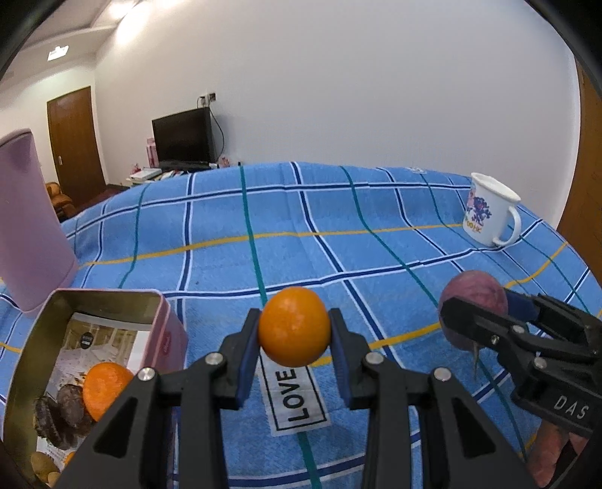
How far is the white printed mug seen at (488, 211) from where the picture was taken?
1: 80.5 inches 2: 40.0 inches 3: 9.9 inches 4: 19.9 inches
3
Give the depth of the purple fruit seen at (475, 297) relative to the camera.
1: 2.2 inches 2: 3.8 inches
2
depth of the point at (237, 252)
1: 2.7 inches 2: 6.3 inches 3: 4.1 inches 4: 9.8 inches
4
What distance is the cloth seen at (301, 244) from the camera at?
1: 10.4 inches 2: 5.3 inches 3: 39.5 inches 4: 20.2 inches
1
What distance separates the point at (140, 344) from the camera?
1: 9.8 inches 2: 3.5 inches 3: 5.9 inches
3
